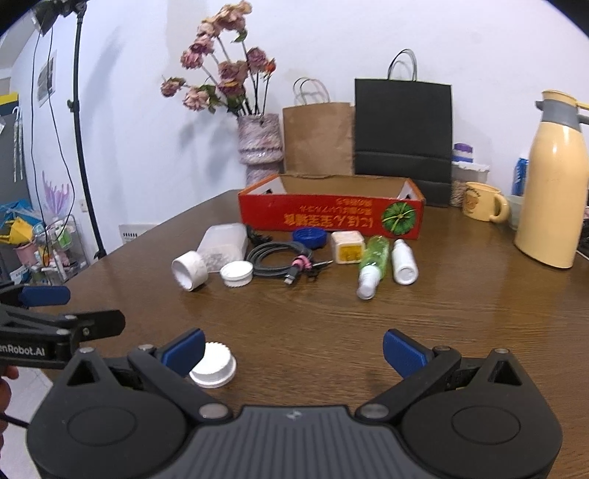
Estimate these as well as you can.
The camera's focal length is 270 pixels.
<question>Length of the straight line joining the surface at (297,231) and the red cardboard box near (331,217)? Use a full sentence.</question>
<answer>Measured point to point, the surface at (297,231) and the red cardboard box near (331,217) are 0.068 m apart.</answer>
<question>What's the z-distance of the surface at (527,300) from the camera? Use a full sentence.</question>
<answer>In this image, the depth of the surface at (527,300) is roughly 0.261 m.</answer>
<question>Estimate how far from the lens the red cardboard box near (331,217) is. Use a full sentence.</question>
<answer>Seen from the camera, the red cardboard box near (331,217) lies at a depth of 0.463 m.</answer>
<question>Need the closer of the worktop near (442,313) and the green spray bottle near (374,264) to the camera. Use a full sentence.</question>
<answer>Measured from the camera, the closer of the worktop near (442,313) and the green spray bottle near (374,264) is the worktop.</answer>
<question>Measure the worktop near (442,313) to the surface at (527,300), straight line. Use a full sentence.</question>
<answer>The surface at (527,300) lies at a distance from the worktop near (442,313) of about 0.146 m.</answer>
